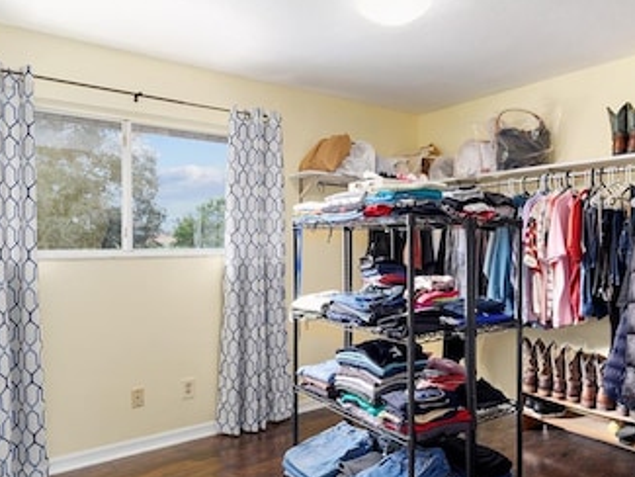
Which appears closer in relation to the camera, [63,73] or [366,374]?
[366,374]

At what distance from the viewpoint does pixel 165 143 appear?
11.5ft

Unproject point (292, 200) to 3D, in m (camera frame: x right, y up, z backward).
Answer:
(-0.17, 0.28, -3.91)

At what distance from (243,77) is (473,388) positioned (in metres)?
2.60

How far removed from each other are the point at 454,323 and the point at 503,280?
1.24m

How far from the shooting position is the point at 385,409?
87.4 inches

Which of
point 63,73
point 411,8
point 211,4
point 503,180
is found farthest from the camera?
point 503,180

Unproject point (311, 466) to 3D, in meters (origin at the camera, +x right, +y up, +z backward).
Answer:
(-0.02, -1.14, -2.59)

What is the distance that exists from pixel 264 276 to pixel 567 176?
2182 millimetres

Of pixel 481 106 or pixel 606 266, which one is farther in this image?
pixel 481 106

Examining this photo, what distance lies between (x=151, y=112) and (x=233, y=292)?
126 cm

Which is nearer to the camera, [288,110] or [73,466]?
[73,466]

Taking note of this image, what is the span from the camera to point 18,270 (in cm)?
283

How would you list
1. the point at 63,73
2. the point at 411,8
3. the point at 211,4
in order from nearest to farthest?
the point at 411,8
the point at 211,4
the point at 63,73

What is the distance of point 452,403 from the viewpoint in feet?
7.29

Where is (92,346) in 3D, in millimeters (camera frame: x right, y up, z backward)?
(-1311, -643, -3147)

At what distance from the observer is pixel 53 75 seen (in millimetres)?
3059

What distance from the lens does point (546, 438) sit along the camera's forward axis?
10.9 feet

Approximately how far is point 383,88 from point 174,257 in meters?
1.96

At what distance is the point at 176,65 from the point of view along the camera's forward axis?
11.4 ft

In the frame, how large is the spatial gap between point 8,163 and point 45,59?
2.18 feet

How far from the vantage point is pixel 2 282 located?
108 inches

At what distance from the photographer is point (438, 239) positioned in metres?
3.83
